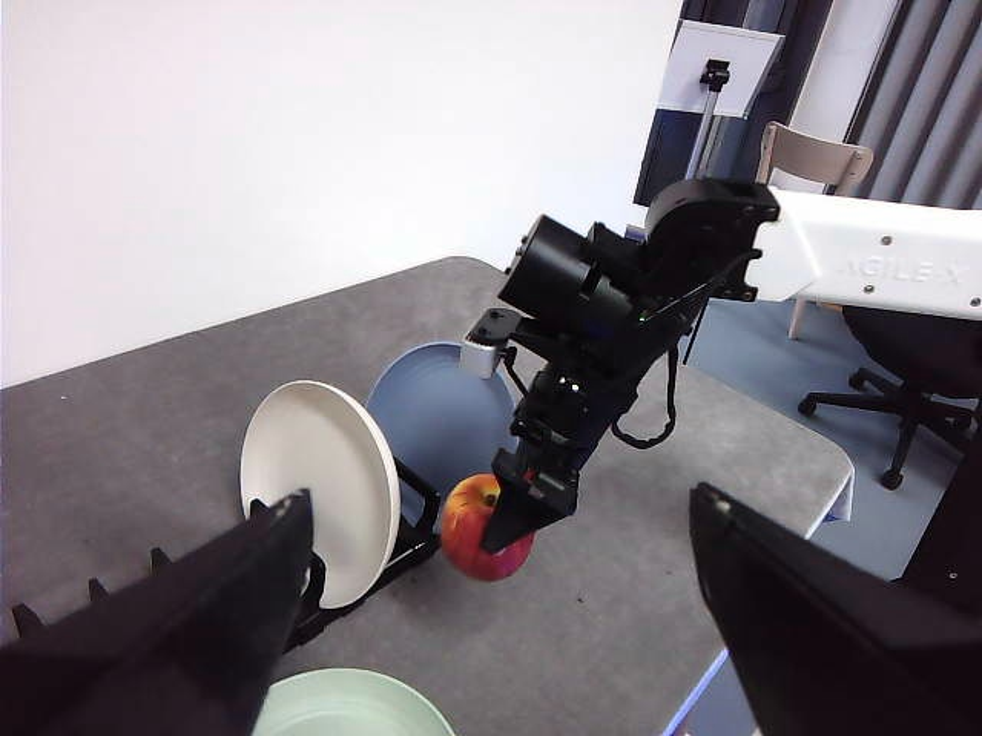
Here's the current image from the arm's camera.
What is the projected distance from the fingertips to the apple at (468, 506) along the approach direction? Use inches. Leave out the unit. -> 14
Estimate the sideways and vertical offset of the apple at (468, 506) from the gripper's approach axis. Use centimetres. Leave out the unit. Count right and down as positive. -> (-3, 22)
